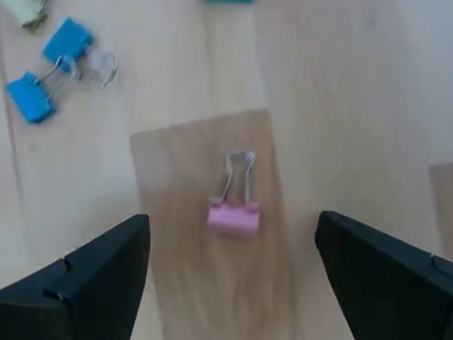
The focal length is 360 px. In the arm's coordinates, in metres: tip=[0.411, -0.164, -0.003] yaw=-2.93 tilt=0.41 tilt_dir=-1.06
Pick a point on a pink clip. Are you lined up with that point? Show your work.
Pink clip: at (234, 214)
Where the gripper would land: (236, 230)
Gap right in the image: about -0.001 m
Gap up in the image: about 0.005 m
Image right, in the arm's axes = (cos(yaw), sin(yaw)) = (cos(-2.93), sin(-2.93)) = (-0.978, -0.210)
Image up, in the arm's axes = (-sin(yaw), cos(yaw)) = (0.210, -0.978)
Move = gap right * image right + gap up * image up = -0.001 * (-0.978, -0.210) + 0.005 * (0.210, -0.978) = (0.002, -0.005) m
New position = tip + move = (0.411, -0.164) + (0.002, -0.005) = (0.413, -0.169) m
Distance to move = sqrt(0.002^2 + (-0.005)^2) = 0.005 m
Lined up (within 0.02 m)? 0.005 < 0.02, so yes
